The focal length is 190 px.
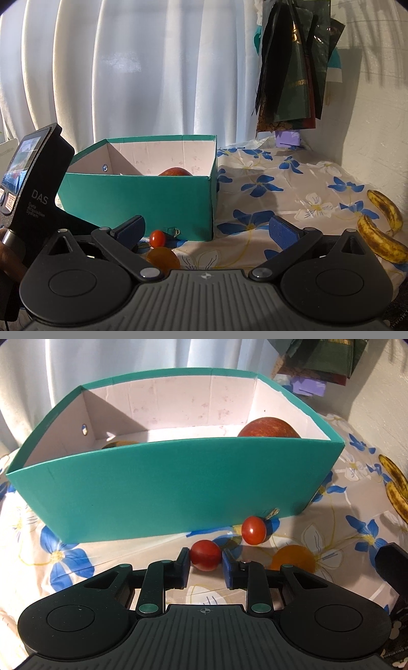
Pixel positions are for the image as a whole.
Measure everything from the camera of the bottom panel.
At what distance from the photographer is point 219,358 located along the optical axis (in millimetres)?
393

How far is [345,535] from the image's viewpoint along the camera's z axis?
0.195 meters

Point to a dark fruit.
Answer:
(119,444)

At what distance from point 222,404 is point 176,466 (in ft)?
0.756

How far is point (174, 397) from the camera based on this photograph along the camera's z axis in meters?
0.260

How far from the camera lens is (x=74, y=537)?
15.9cm

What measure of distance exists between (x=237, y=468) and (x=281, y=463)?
35 millimetres

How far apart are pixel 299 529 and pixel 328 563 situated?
5.4 cm

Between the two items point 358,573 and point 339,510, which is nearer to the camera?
point 358,573

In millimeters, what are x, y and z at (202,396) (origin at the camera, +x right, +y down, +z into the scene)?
(-2, -177, 268)

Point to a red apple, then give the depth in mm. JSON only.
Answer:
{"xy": [267, 427], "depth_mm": 142}

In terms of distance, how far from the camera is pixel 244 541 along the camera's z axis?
186 mm

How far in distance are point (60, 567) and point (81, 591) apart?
13.7 centimetres

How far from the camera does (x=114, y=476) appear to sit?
4.35 inches

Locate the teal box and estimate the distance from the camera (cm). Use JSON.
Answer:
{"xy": [163, 489], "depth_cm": 12.9}

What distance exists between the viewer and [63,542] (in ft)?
0.534

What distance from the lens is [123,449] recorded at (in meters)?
0.096

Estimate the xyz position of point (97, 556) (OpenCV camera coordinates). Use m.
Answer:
(-0.106, 0.049, 0.165)

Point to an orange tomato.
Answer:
[293, 560]

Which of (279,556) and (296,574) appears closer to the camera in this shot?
(296,574)

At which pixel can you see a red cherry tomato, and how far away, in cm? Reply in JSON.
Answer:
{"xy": [205, 558], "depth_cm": 13.8}

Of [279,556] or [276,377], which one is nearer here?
[279,556]
